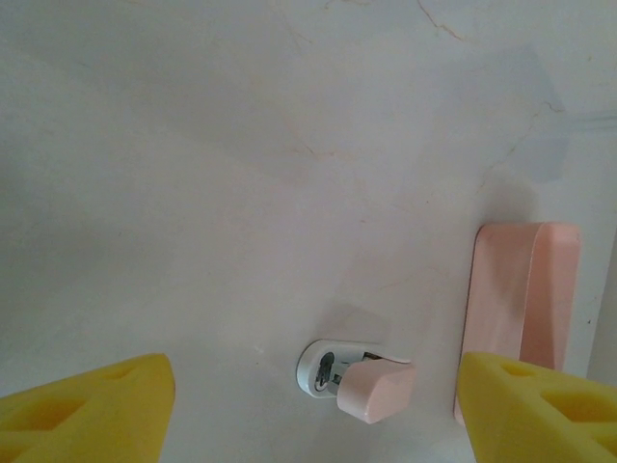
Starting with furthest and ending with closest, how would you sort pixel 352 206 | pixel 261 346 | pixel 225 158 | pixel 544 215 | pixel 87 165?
1. pixel 544 215
2. pixel 352 206
3. pixel 261 346
4. pixel 225 158
5. pixel 87 165

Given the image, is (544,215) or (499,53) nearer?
(499,53)

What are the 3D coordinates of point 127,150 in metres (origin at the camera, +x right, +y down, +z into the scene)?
(-0.059, -0.026, 0.122)

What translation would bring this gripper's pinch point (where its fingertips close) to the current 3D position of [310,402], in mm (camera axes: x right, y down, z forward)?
(-1, 53, 100)

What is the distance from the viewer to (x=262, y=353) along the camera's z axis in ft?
0.554

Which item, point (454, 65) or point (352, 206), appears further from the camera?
point (454, 65)

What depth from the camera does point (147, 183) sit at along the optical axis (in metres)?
0.127

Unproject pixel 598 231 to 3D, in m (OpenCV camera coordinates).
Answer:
(0.451, 0.002, 0.585)

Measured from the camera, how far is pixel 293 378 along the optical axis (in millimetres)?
184

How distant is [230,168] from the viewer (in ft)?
0.484

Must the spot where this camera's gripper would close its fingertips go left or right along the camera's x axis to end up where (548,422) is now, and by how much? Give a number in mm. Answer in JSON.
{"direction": "right", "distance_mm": 37}

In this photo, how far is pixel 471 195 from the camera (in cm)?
28.5

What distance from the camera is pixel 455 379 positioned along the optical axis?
305mm

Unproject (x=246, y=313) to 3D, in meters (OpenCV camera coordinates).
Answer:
(-0.027, 0.035, 0.160)

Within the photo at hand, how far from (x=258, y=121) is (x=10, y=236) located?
9.2 centimetres

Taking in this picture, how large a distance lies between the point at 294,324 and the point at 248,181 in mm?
71

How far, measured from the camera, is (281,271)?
17.1 centimetres

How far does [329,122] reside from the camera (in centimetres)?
18.0

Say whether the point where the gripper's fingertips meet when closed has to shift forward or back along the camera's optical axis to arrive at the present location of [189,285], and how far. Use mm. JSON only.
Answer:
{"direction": "forward", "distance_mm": 48}

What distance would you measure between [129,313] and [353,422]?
15.1 cm

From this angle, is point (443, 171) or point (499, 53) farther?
point (499, 53)

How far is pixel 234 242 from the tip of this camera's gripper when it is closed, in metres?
0.073

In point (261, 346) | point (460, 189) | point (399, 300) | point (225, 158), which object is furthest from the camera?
point (460, 189)

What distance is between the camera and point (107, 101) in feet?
0.382

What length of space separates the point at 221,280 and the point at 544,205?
0.380 m

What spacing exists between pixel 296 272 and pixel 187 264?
0.054 metres

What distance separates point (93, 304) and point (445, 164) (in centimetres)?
22.1
